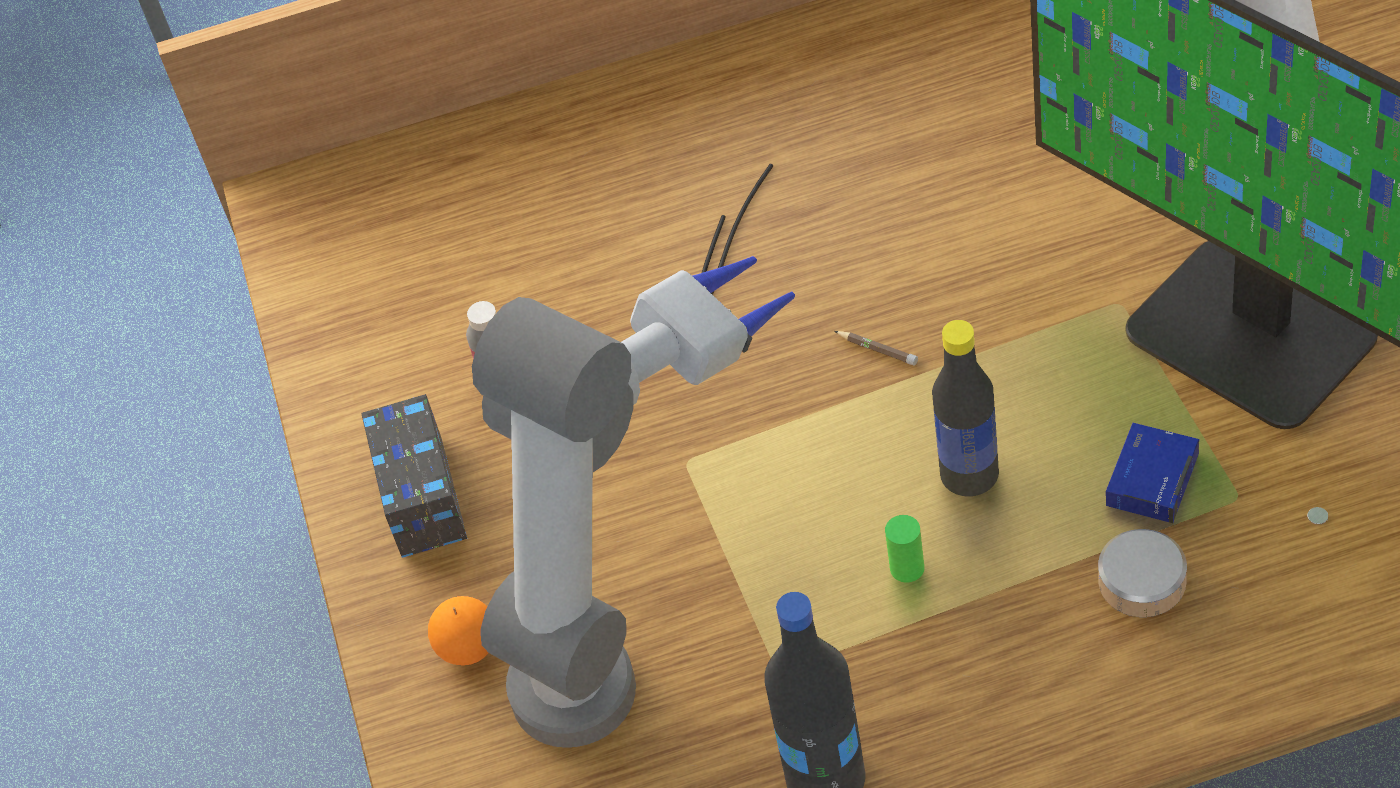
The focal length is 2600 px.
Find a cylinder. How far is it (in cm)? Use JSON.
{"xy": [904, 548], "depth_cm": 253.8}
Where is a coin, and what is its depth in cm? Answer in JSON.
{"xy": [1317, 515], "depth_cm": 256.9}
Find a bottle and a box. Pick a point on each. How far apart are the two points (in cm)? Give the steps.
Bottle: pixel (964, 416), depth ≈ 253.0 cm
Box: pixel (1152, 472), depth ≈ 259.4 cm
Gap in the image plane ≈ 20.2 cm
Depth gap = 259.4 - 253.0 = 6.4 cm
Straight-line distance = √(gap in the image plane² + depth gap²) = √(20.2² + 6.4²) = 21.2 cm
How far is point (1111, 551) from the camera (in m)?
2.536
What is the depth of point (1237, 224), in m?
2.592
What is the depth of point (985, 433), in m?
2.564
